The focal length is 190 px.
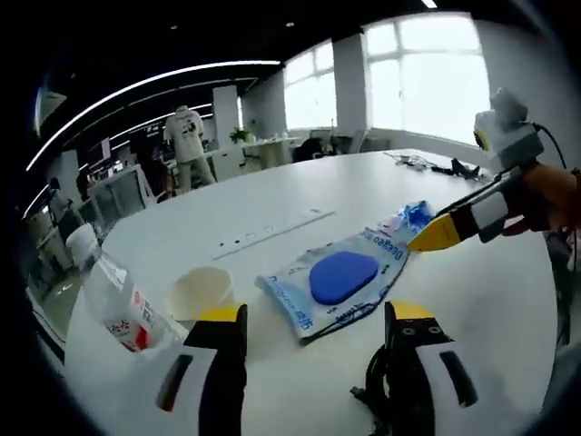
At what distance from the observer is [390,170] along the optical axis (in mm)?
803

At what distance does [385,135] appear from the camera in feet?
7.48

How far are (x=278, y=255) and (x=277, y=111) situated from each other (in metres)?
4.83

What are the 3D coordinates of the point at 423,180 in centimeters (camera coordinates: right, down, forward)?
(46.1, -17.8, 66.6)

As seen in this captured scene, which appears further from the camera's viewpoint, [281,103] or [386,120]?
[281,103]

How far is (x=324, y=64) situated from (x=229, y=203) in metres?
3.47

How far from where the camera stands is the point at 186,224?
1.480 ft

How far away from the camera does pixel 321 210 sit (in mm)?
466

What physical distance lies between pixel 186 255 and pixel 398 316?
0.38 metres

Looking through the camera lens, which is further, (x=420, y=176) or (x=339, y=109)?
(x=339, y=109)

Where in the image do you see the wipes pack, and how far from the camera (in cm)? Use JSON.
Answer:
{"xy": [340, 278], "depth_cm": 24.9}

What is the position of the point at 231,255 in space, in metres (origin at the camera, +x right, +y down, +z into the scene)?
(-0.142, 0.057, 0.327)

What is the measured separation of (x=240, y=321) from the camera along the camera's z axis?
0.09m

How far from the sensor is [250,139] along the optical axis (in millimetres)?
3050

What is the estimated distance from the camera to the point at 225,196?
0.62m

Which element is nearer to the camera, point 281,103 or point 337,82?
point 337,82

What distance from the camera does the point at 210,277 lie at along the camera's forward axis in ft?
0.56

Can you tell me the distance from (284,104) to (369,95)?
237.0 centimetres
